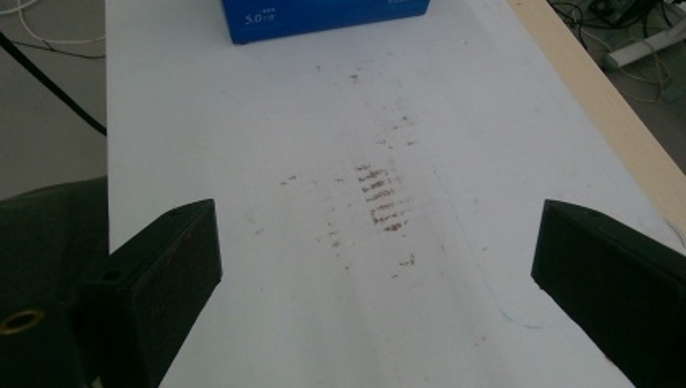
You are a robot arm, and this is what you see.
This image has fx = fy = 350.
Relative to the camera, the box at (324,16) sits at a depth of 40.5 cm.
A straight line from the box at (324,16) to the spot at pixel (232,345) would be 35.5 cm long.
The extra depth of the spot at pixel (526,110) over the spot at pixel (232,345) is 12.5 cm.
